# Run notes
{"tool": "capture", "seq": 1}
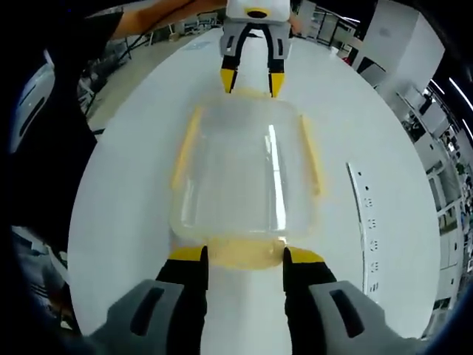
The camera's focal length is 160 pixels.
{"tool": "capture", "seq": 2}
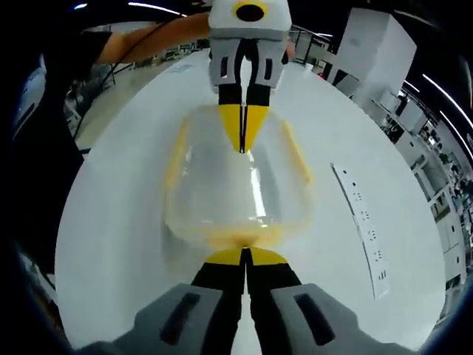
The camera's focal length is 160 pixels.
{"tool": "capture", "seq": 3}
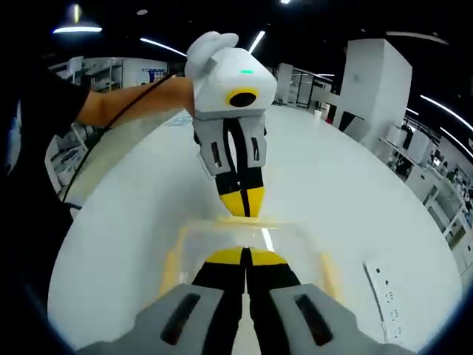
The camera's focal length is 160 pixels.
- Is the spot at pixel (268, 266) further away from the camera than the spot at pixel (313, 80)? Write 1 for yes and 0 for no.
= 0
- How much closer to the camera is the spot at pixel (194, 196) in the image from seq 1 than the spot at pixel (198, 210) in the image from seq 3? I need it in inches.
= 1.8
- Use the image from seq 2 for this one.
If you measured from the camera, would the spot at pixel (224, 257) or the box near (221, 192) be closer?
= spot at pixel (224, 257)
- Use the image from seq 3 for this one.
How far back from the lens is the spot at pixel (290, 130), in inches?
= 29.6
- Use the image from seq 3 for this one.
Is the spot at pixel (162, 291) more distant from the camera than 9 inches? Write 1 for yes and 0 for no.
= 0
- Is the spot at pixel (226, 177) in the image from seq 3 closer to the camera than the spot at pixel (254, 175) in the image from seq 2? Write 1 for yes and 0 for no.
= 1
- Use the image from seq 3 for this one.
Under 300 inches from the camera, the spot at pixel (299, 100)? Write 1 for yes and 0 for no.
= 1
